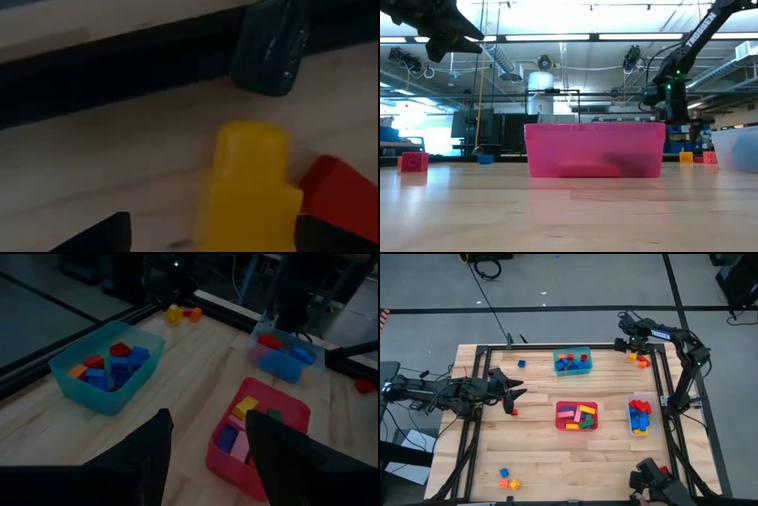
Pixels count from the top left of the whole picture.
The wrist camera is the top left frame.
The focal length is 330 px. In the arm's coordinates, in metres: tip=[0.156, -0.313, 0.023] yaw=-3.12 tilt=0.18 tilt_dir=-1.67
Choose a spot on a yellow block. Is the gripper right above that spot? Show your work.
Yellow block: pixel (248, 211)
Spot straight below the gripper: (217, 226)
Offset right in the image ≈ 0.009 m
Offset up in the image ≈ 0.006 m
Image right, in the arm's axes = (cos(yaw), sin(yaw)) = (cos(-3.12), sin(-3.12)) = (-1.000, -0.022)
Image up, in the arm's axes = (-sin(yaw), cos(yaw)) = (0.022, -1.000)
Move = offset right · image right + offset up · image up = 0.009 · (-1.000, -0.022) + 0.006 · (0.022, -1.000) = (-0.009, -0.006) m
New position = tip + move = (0.156, -0.313) + (-0.009, -0.006) = (0.147, -0.319) m
Distance to move = √((-0.009)² + (-0.006)²) = 0.011 m
Lined up (within 0.02 m)? 0.011 < 0.02, so yes
